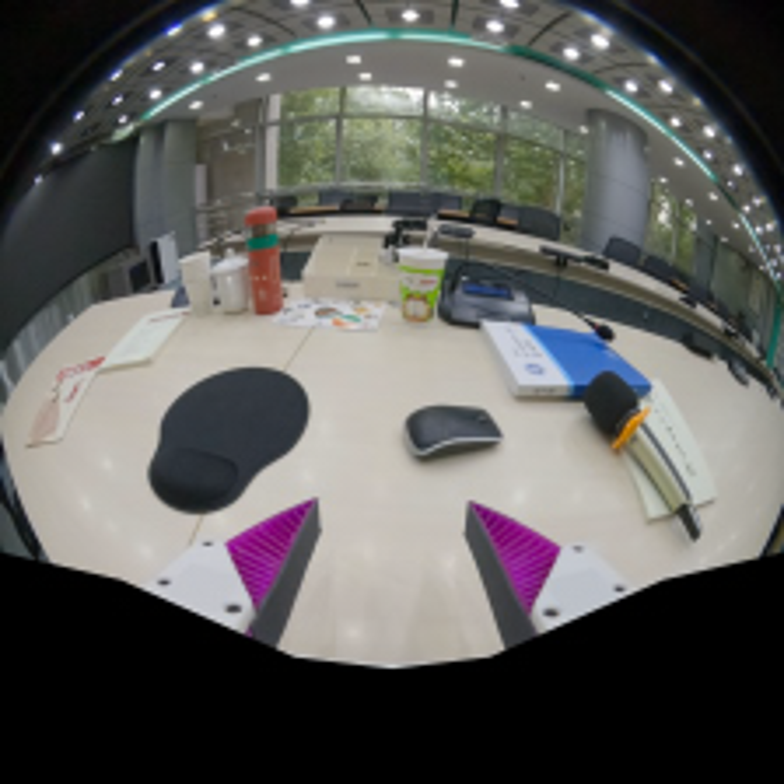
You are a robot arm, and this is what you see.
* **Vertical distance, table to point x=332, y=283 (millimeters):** 36
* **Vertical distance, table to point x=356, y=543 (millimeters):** 0
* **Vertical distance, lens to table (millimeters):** 247
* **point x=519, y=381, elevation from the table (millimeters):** 25
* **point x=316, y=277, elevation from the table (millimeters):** 49
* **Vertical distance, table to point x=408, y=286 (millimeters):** 77
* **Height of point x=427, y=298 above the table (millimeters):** 57
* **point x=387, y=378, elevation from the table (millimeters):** 0
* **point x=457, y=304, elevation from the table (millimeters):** 30
